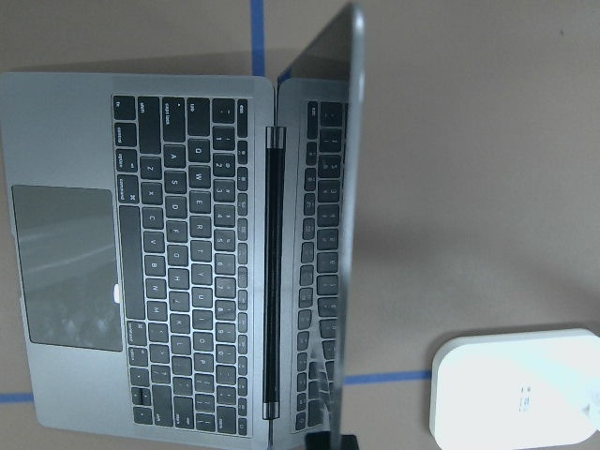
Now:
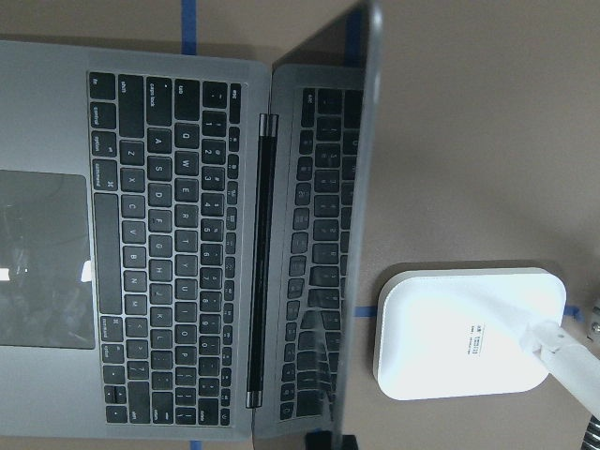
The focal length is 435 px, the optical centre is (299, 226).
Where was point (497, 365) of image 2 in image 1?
[547, 420]
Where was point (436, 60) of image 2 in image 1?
[478, 151]
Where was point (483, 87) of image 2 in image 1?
[522, 171]
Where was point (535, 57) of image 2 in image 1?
[571, 142]
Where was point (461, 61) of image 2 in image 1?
[501, 150]
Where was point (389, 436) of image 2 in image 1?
out of view
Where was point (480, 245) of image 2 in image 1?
[526, 310]
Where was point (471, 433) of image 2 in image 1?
out of view
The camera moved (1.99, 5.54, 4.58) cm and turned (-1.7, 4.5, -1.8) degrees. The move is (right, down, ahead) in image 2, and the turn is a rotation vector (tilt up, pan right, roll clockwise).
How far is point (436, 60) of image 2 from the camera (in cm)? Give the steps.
Match in image 1: (478, 151)
Lens distortion: small
Corrected for the turn = (478, 151) rotated by (1.7, -4.5, 1.8) degrees = (442, 145)
Disparity in y = 145 - 60 = 85 px
Pixels from centre = 145 - 226 = -81 px
Depth = (focal length * move down - pixels from centre * move ahead) / disparity = (435 * 5.54 - (-81) * 4.58) / 85 = (2409.9 - (-370.98)) / 85 = 2780.88 / 85 = 32.7 cm
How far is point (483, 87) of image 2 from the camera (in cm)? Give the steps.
Match in image 1: (522, 171)
Lens distortion: small
Corrected for the turn = (522, 171) rotated by (1.7, -4.5, 1.8) degrees = (483, 166)
Disparity in y = 166 - 87 = 79 px
Pixels from centre = 166 - 226 = -60 px
Depth = (focal length * move down - pixels from centre * move ahead) / disparity = (435 * 5.54 - (-60) * 4.58) / 79 = (2409.9 - (-274.8)) / 79 = 2684.7 / 79 = 34.0 cm
